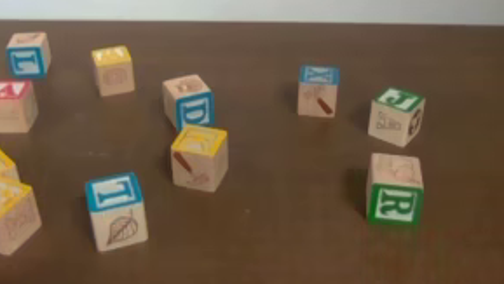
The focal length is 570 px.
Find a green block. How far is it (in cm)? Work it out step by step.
Position in the image: (395, 204)
Endpoints: (369, 202), (421, 208)
Size in the image = √((421 - 369)² + (208 - 202)²) = 52 px
True size ≈ 3.1 cm
Distance = focal length · true size / size in the image = 570 · 3.1 / 52 = 34.0 cm
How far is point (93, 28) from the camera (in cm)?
61.5
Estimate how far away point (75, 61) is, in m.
0.547
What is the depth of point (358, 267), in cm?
31.8
